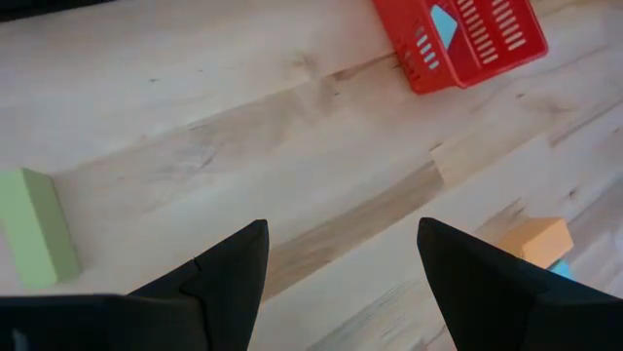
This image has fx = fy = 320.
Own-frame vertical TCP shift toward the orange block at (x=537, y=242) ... down
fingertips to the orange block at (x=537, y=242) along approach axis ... 13.7 cm
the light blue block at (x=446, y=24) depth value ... 28.1 cm
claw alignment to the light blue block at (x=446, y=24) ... right 10.7 cm, then up 8.9 cm
